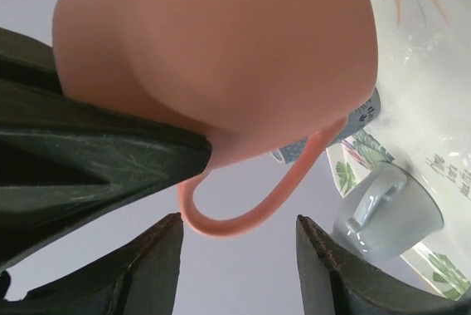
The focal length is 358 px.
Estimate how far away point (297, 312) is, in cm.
54.3
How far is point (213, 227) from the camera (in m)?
0.164
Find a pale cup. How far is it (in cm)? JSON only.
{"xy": [392, 211], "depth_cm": 31.0}
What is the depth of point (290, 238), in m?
0.542
